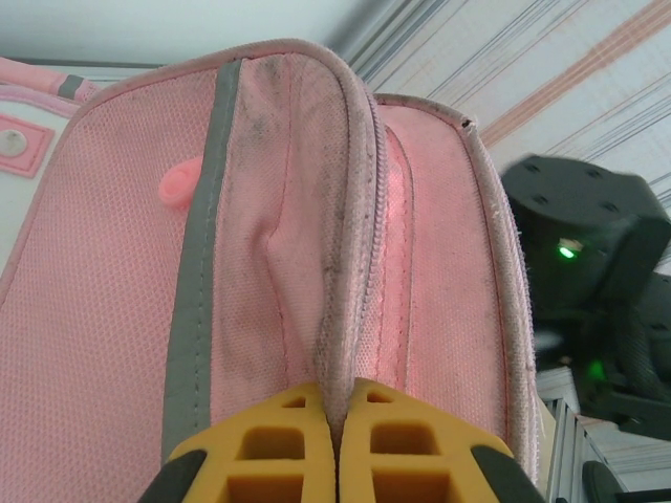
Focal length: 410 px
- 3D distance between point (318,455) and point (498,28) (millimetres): 702
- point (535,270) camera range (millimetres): 178
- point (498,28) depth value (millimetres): 608
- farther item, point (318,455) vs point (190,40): point (190,40)
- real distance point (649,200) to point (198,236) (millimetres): 182
